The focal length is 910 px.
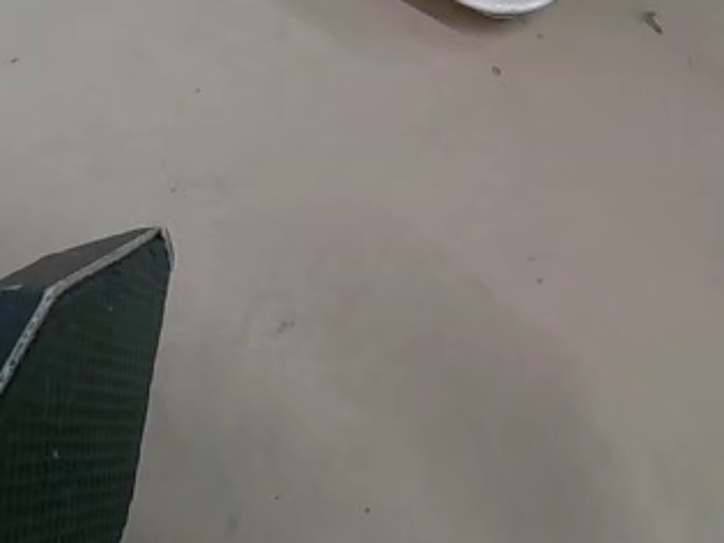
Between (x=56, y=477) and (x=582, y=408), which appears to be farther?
(x=582, y=408)

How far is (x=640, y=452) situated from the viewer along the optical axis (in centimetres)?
14.4

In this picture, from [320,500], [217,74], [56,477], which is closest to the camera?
[56,477]

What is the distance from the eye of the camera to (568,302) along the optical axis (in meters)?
0.161

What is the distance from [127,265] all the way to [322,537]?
2.31 inches

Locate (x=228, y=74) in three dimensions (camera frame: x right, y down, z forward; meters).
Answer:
(-0.027, -0.041, 0.186)

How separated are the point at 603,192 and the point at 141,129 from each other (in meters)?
0.091

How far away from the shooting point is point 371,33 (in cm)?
20.1

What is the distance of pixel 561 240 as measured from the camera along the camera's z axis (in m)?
0.169

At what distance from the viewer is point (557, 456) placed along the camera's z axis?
0.468 ft

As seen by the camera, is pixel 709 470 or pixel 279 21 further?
pixel 279 21

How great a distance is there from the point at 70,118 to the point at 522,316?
92mm

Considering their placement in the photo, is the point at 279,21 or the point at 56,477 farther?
the point at 279,21

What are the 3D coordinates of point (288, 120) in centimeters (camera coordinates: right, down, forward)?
(-1.5, -3.0, 18.0)

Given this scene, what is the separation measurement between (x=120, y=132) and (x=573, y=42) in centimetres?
10.6

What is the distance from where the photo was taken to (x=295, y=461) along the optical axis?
137mm

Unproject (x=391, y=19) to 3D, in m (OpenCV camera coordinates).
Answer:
(0.007, -0.058, 0.205)

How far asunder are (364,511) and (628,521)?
40mm

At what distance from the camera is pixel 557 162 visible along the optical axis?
183 mm

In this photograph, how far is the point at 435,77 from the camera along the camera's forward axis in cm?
19.4

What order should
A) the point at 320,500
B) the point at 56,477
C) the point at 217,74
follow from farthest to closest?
1. the point at 217,74
2. the point at 320,500
3. the point at 56,477

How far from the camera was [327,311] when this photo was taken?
6.04 inches

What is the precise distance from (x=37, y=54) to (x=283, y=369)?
8.6 centimetres
